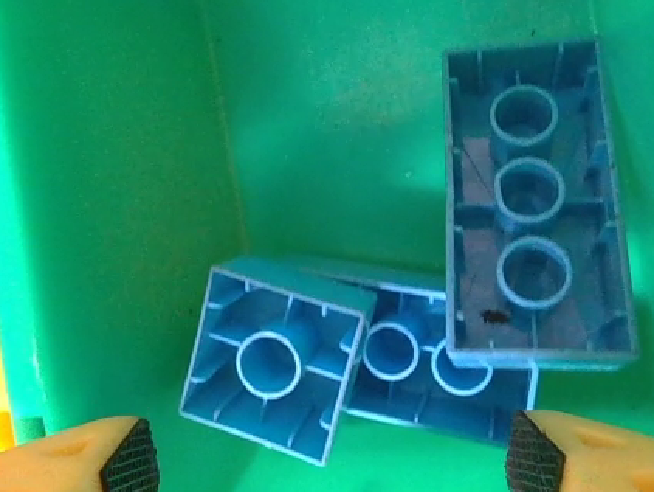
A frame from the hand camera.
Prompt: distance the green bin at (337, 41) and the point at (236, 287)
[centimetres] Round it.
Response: roughly 7 cm

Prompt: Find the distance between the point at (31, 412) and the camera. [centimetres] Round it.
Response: Looks like 10 cm.

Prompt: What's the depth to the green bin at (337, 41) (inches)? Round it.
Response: About 6 in from the camera.

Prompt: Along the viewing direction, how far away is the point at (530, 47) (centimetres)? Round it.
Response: 12 cm, roughly.

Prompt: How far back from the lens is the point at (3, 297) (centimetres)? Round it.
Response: 10 cm from the camera.

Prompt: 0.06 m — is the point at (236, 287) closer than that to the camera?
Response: No

